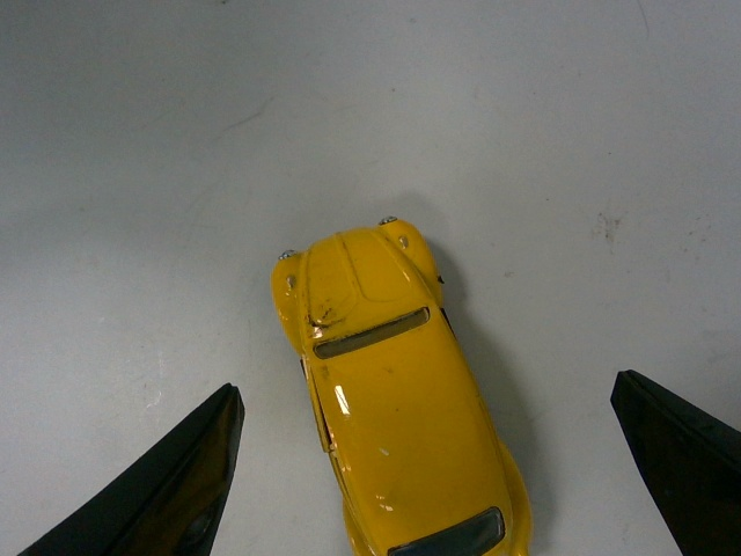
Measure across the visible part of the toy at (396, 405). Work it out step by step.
True size ≈ 3.8 cm
Endpoints: (317, 430), (474, 381)
Size in the image = √((474 − 317)² + (430 − 381)²) = 164 px
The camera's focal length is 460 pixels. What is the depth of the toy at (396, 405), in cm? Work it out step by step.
Depth = focal length × true size ÷ size in the image = 460 × 3.8 ÷ 164 = 10.7 cm
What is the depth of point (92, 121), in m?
0.166
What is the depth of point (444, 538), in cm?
9.7
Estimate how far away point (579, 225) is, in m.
0.155
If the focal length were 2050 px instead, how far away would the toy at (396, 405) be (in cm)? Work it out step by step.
Depth = focal length × true size ÷ size in the image = 2050 × 3.8 ÷ 164 = 47.5 cm
